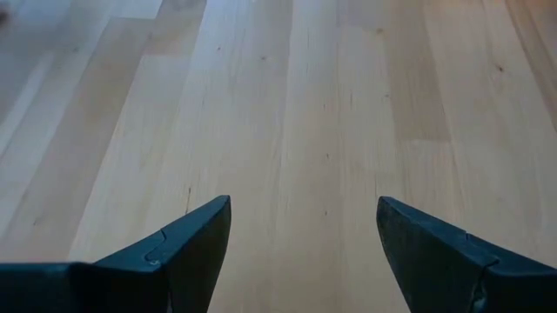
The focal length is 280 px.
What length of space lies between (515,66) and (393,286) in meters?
0.247

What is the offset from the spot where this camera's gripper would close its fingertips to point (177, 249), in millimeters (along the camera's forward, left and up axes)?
(-45, 34, -2)

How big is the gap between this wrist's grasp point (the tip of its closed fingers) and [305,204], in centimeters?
10.1

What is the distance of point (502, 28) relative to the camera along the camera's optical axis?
11.54 inches

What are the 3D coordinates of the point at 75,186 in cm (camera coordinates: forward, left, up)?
(21.1, 15.6, -2.1)

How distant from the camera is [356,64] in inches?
10.51

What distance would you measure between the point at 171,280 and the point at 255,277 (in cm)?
13.6

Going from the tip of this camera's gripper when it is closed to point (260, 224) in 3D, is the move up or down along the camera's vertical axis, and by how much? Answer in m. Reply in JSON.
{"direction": "down", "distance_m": 0.028}

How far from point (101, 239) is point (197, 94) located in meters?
0.136

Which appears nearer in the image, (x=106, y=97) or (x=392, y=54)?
(x=106, y=97)

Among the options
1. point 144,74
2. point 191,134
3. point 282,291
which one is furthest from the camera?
point 144,74

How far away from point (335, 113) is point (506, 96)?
0.531 feet

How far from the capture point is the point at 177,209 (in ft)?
0.674

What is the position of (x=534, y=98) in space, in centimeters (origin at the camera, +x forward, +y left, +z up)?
(25.5, -23.2, 5.6)

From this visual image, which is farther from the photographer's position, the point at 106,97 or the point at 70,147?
the point at 106,97

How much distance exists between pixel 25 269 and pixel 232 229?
0.168m

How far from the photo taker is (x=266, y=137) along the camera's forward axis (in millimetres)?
232

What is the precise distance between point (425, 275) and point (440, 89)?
232 millimetres

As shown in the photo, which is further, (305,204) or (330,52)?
(330,52)

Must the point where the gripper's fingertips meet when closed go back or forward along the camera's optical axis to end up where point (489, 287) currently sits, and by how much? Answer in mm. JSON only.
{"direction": "back", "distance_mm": 55}

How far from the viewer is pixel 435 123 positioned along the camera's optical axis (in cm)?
24.2

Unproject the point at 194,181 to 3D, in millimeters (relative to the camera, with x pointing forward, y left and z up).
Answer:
(215, 66, -17)

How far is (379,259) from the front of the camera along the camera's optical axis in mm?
194

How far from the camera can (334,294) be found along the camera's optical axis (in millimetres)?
184

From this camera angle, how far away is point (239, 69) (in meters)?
0.261

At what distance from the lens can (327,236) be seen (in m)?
0.200

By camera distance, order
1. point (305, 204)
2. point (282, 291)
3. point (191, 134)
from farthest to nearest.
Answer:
point (191, 134)
point (305, 204)
point (282, 291)
